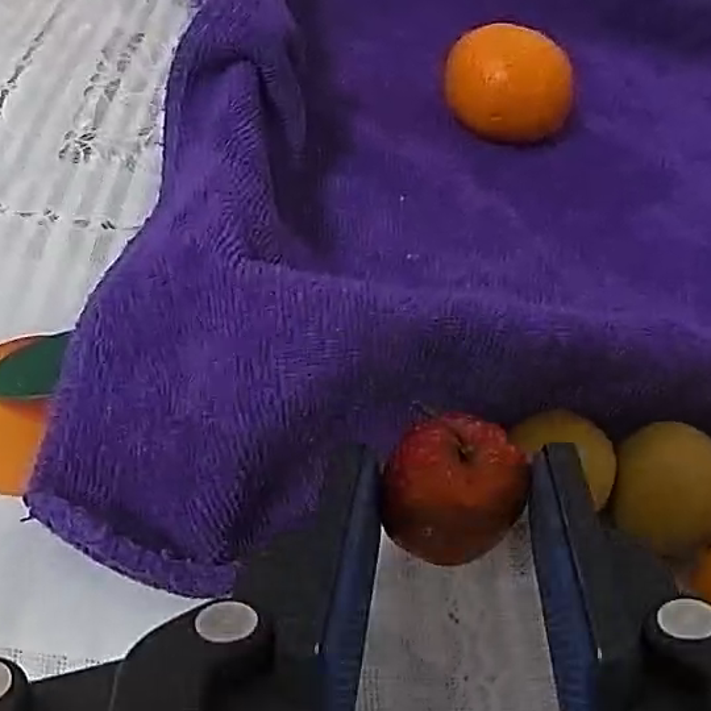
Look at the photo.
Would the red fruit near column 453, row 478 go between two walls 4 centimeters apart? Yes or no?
Yes.
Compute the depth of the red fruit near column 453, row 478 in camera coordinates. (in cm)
Its depth is about 11.1 centimeters.
